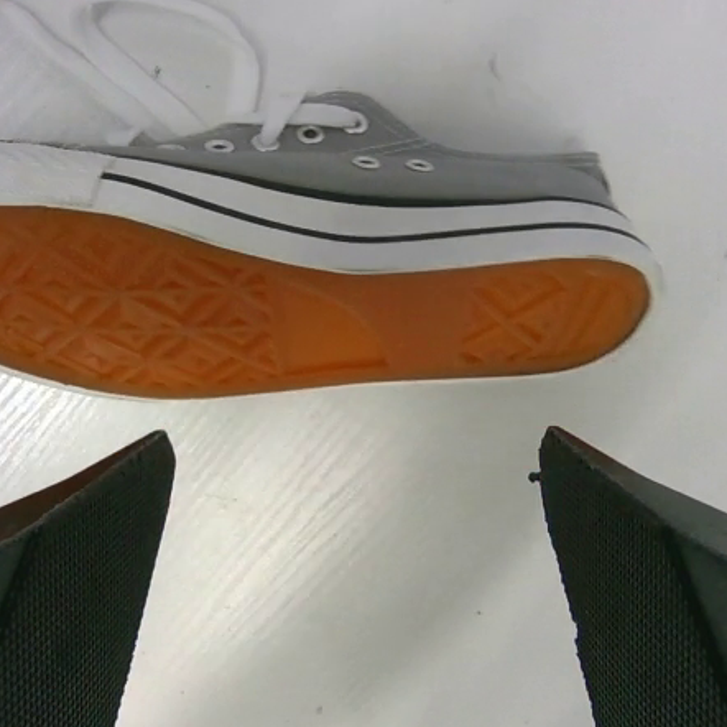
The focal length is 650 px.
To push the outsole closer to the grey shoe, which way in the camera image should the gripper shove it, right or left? right
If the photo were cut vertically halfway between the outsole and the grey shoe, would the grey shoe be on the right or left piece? right
